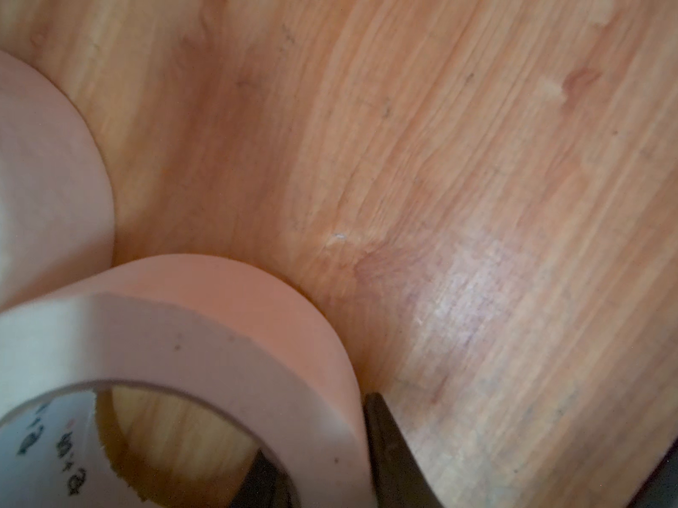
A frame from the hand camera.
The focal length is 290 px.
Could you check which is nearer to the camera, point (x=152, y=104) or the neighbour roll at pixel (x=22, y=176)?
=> The neighbour roll at pixel (x=22, y=176)
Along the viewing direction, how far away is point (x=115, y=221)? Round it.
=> About 11 centimeters
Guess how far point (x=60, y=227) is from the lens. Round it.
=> About 9 centimeters
